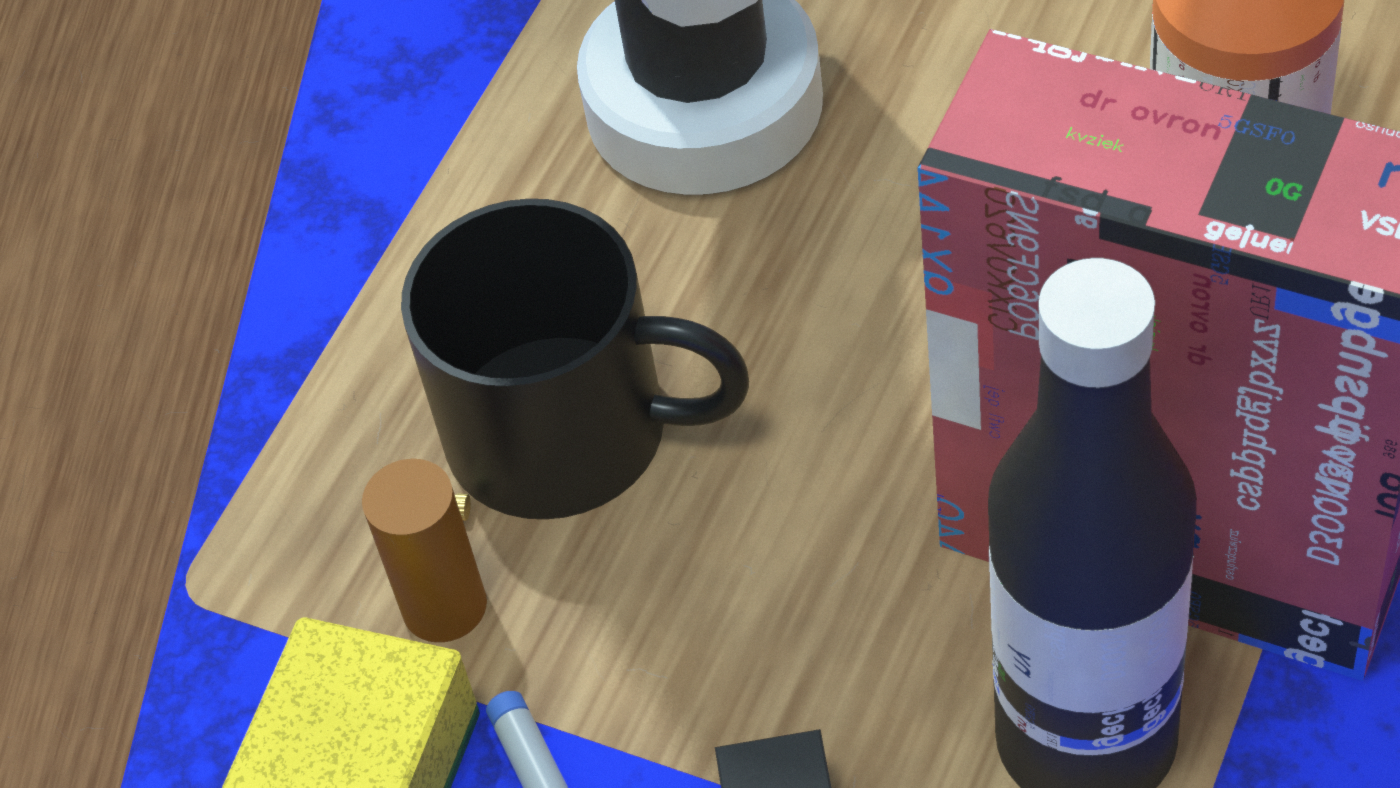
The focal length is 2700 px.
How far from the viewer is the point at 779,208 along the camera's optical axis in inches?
40.97

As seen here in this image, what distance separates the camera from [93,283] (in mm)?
2243

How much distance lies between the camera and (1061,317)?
2.318 ft

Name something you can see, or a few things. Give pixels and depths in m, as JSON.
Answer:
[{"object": "mug", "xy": [540, 319], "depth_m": 1.000}]

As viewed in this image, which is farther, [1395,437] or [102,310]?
[102,310]

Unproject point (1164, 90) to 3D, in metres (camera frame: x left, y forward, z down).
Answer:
(-0.135, 0.786, -0.088)

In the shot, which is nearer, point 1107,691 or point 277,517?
point 1107,691

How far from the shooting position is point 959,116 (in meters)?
0.79

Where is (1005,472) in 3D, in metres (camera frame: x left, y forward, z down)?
(-0.088, 0.774, 0.023)

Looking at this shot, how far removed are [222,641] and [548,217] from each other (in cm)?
18.8

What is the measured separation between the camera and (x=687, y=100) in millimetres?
1029

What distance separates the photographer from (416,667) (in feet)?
2.91

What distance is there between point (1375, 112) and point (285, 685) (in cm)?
47.0

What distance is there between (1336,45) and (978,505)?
0.702ft

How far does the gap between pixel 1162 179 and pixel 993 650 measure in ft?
0.54

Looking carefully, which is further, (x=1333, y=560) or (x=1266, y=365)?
(x=1333, y=560)

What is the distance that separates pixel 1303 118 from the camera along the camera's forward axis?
775mm

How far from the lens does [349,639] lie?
0.90 meters
